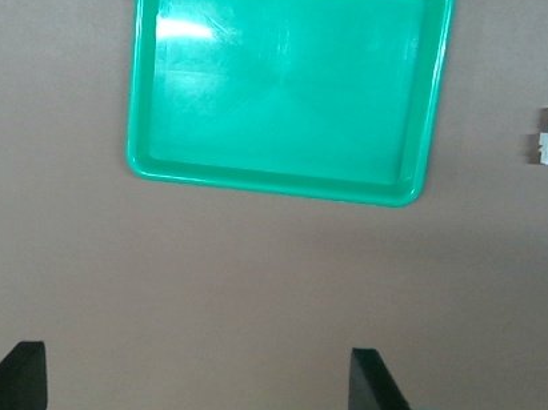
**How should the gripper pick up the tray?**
Grip it by its raised rim and keep it level.

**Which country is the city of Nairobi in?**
Kenya

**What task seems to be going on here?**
The gripper seems to be over a work surface, perhaps about to put something in the tray or move it, though the photo doesn't show which.

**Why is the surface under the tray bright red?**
The surface isn't red; it's a dull brownish grey.

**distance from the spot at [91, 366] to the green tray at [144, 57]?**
about 405 millimeters

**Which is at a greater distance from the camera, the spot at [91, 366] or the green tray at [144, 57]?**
the spot at [91, 366]

